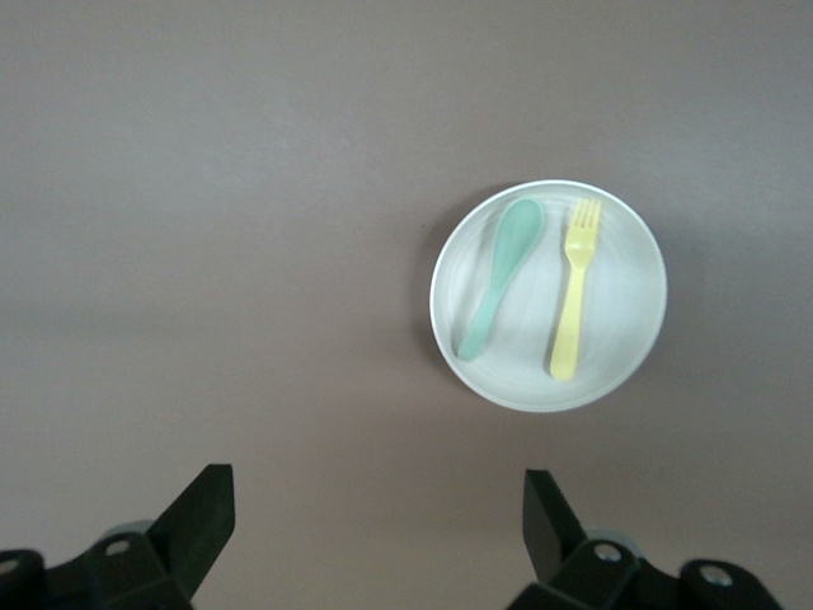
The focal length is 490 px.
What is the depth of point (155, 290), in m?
0.440
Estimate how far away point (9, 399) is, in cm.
46.3
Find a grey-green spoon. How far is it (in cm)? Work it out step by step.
Position in the image: (521, 225)
Endpoints: (457, 353), (534, 199)
Apparent size = √((534 - 457)² + (353 - 199)²) = 172 px
Real size ≈ 14.7 cm
Depth = focal length · real size / apparent size = 490 · 14.7 / 172 = 41.9 cm
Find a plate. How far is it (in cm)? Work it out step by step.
Position in the image: (625, 285)
Endpoints: (431, 296), (666, 296)
Apparent size = 666 - 431 = 235 px
Real size ≈ 20.1 cm
Depth = focal length · real size / apparent size = 490 · 20.1 / 235 = 41.9 cm
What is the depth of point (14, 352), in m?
0.453
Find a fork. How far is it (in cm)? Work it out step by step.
Position in the image: (582, 229)
Endpoints: (559, 379), (586, 200)
Apparent size = √((586 - 559)² + (379 - 200)²) = 181 px
Real size ≈ 16.0 cm
Depth = focal length · real size / apparent size = 490 · 16.0 / 181 = 43.3 cm
